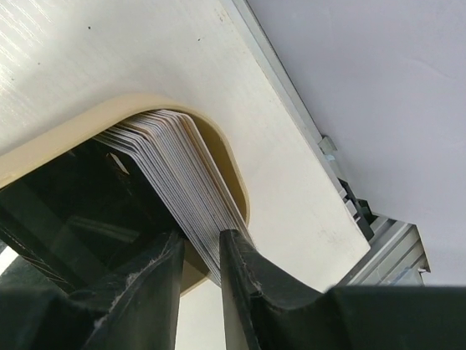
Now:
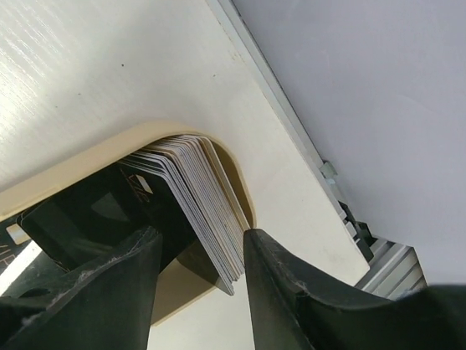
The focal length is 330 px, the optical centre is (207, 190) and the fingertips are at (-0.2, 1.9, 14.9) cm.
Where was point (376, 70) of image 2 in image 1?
[382, 31]
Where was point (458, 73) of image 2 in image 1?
out of view
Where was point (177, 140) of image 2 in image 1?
[155, 116]
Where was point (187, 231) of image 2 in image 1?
[170, 220]
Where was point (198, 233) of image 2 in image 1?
[181, 223]
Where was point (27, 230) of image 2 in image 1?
out of view
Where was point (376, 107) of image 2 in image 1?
[382, 74]
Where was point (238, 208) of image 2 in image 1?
[227, 193]
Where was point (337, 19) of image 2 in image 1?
out of view
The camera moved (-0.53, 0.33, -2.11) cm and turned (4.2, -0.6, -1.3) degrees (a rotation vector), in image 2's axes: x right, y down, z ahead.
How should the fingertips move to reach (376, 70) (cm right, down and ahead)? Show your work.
In image 1: (382, 31)
Lens distortion: small
Without the rotation = (382, 31) rotated by (-4.2, 0.6, 1.3) degrees = (384, 63)
Disparity in x = 384 - 376 = 8 px, too small to triangulate
Depth ≈ 20.9 cm
Right of the camera ≈ 10.9 cm
Down from the camera ≈ -7.7 cm
From the fingertips = (right, down, depth) - fingertips = (10.9, -7.7, 20.9) - (-0.2, 1.9, 14.9) = (11.1, -9.6, 6.0) cm
Is that point where the fingertips would close? no
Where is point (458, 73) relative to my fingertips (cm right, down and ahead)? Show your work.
In image 1: out of view, so can't triangulate
Depth ≈ 17.6 cm
Right of the camera ≈ 13.6 cm
Down from the camera ≈ -6.4 cm
From the fingertips = (right, down, depth) - fingertips = (13.6, -6.4, 17.6) - (-0.2, 1.9, 14.9) = (13.8, -8.3, 2.7) cm
Is that point where the fingertips would close? no
